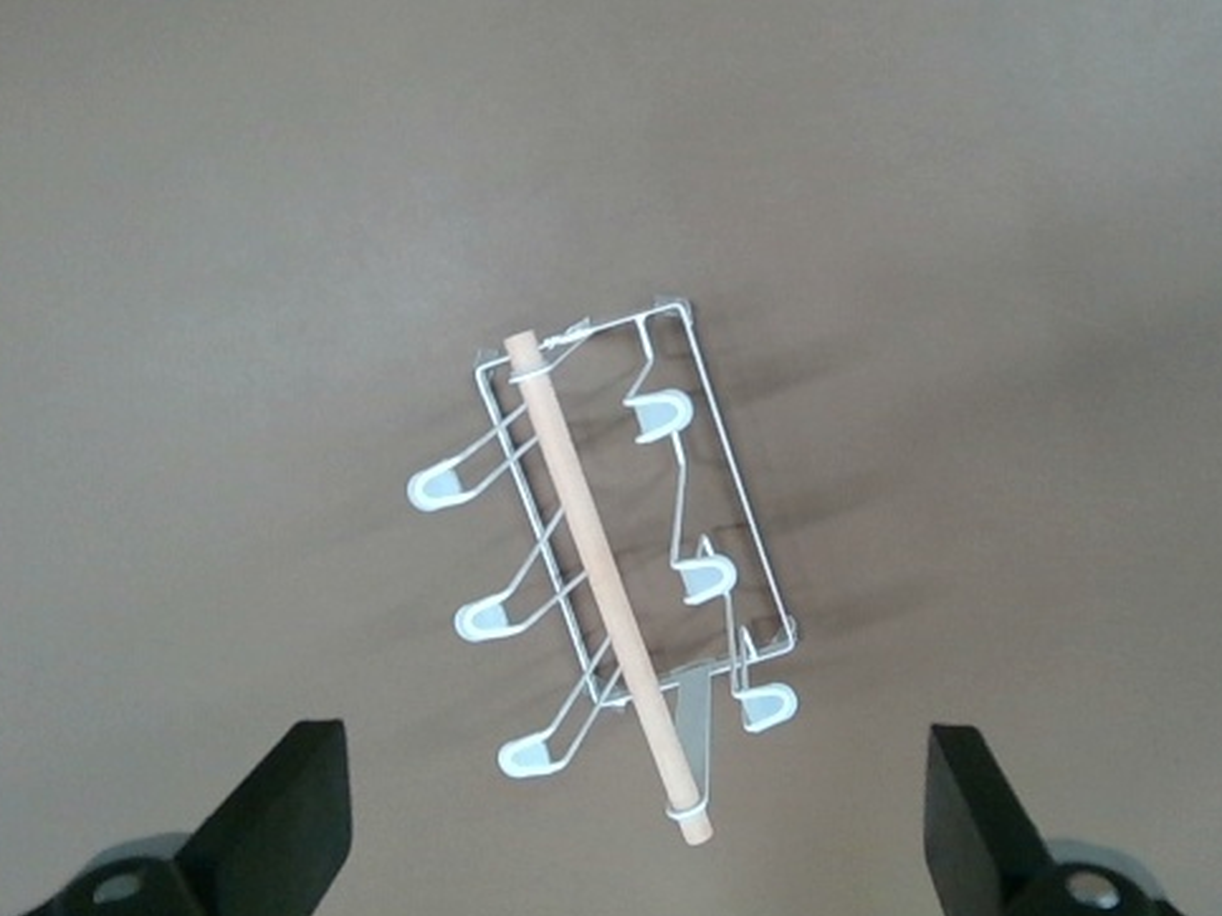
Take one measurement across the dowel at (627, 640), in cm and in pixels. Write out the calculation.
True size ≈ 24.8 cm
Edges: (516, 334), (700, 841)
Size in pixels = √((700 - 516)² + (841 - 334)²) = 539 px
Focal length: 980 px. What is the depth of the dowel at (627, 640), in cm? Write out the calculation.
Depth = focal length × true size / size in pixels = 980 × 24.8 / 539 = 45.1 cm
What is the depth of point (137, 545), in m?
0.621
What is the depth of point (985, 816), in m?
0.123
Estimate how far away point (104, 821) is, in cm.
65.2
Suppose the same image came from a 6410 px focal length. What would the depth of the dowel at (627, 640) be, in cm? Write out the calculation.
Depth = focal length × true size / size in pixels = 6410 × 24.8 / 539 = 294.9 cm
